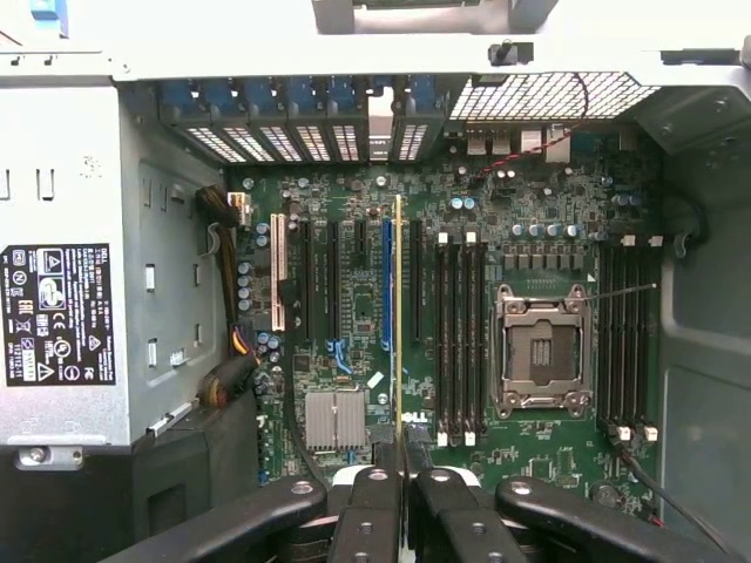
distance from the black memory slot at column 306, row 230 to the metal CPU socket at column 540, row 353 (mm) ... 199
